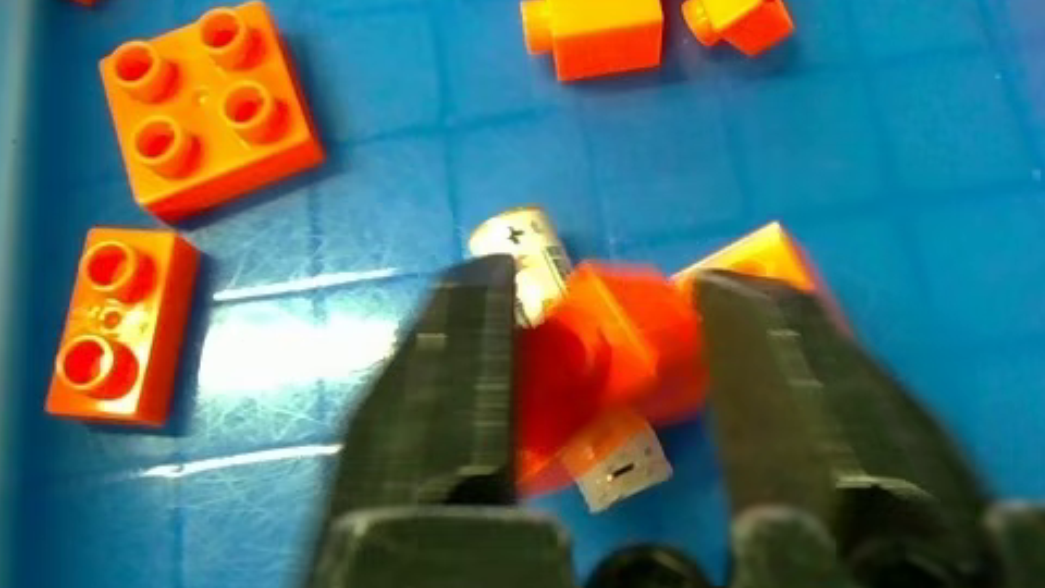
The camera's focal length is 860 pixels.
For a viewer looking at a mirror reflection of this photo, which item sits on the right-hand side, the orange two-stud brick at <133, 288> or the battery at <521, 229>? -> the orange two-stud brick
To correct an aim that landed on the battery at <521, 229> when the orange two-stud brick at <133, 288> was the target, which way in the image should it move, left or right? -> left
